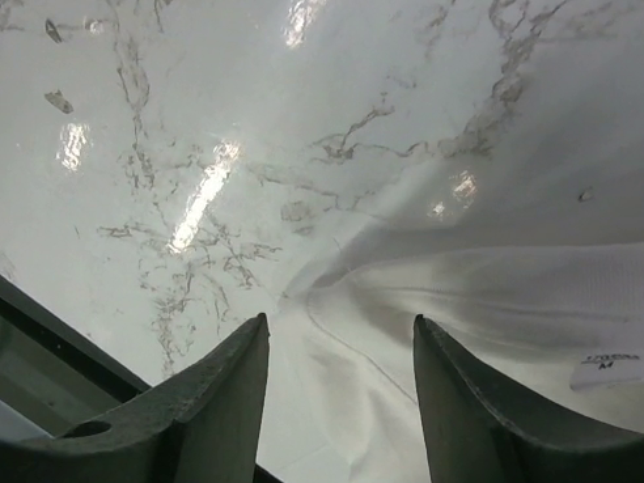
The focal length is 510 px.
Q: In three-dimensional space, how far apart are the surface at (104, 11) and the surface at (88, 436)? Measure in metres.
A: 0.127
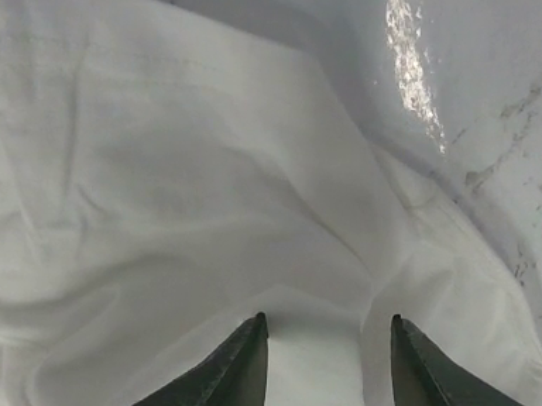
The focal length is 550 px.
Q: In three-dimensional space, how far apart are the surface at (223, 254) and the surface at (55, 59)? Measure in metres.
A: 0.071
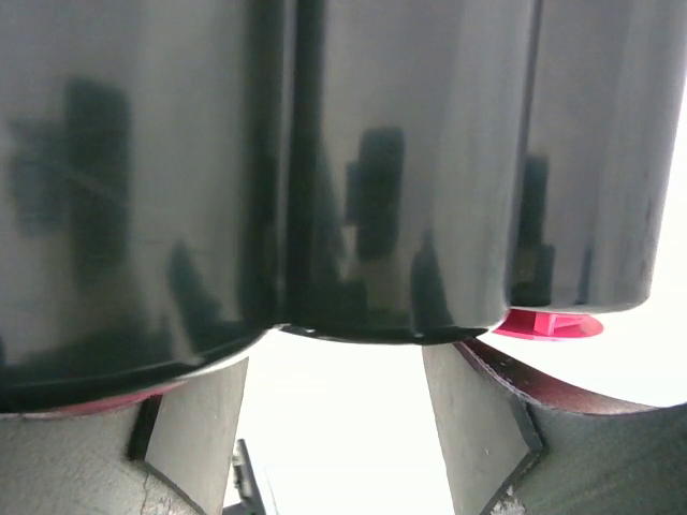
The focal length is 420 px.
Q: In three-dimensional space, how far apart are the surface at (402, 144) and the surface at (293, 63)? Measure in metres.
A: 0.024
